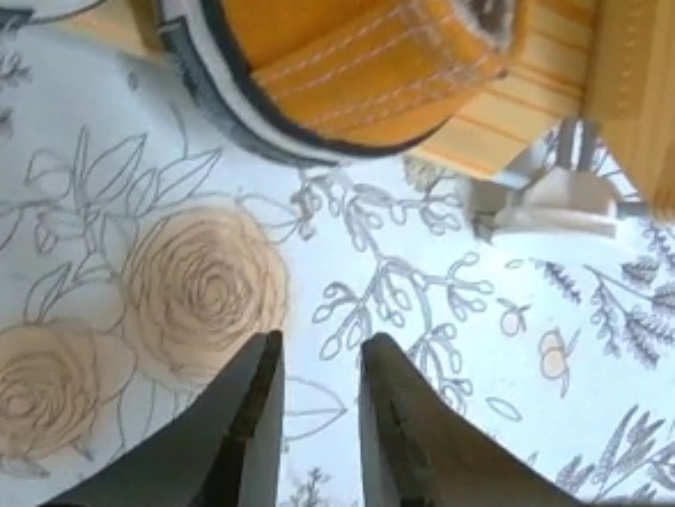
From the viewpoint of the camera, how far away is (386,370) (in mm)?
124

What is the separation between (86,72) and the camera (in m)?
0.178

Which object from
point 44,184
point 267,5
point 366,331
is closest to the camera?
point 267,5

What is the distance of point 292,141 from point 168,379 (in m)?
0.063

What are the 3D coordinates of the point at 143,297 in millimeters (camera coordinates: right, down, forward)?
(-40, 9, 185)

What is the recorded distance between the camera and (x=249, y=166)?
0.198m

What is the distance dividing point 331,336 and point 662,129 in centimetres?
9.1

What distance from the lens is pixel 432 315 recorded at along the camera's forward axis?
0.748 ft

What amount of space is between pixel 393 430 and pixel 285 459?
0.357 ft

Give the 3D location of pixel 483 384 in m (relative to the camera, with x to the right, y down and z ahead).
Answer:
(0.038, 0.034, 0.237)

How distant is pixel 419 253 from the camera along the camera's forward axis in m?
0.225

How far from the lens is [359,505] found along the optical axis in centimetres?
21.5

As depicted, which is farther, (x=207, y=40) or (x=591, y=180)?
(x=591, y=180)

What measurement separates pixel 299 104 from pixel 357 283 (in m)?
0.080

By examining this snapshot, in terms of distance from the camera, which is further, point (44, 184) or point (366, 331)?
point (366, 331)

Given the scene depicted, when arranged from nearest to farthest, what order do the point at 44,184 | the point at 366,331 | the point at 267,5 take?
the point at 267,5 < the point at 44,184 < the point at 366,331

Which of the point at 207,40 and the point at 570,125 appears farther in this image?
the point at 570,125

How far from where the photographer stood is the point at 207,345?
19.3 cm

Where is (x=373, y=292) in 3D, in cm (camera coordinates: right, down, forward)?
(0.8, 0.9, 21.7)

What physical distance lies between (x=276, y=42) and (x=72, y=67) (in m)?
0.059

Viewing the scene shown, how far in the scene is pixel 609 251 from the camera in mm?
266

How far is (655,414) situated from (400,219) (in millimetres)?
115

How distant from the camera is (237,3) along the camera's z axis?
0.139 metres
